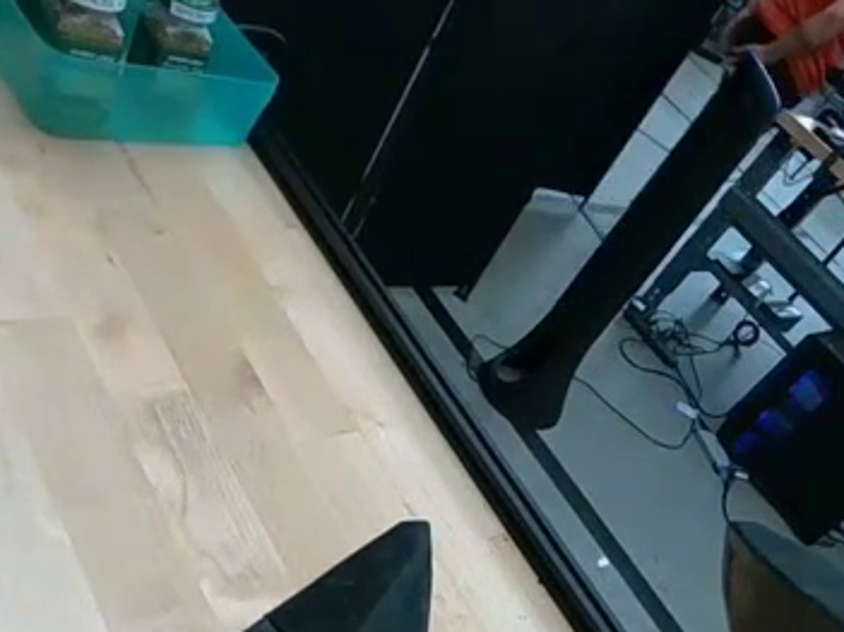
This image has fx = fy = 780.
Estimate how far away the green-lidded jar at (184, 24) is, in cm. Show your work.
Physical size ≈ 4.8 cm
Edges: (143, 15), (210, 31)
Apparent size = √((210 − 143)² + (31 − 15)²) = 69 px
Distance from the camera = focal length × physical size ÷ apparent size = 780 × 4.8 ÷ 69 = 54.3 cm
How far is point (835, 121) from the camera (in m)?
2.57
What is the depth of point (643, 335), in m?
2.77
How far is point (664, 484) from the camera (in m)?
2.20
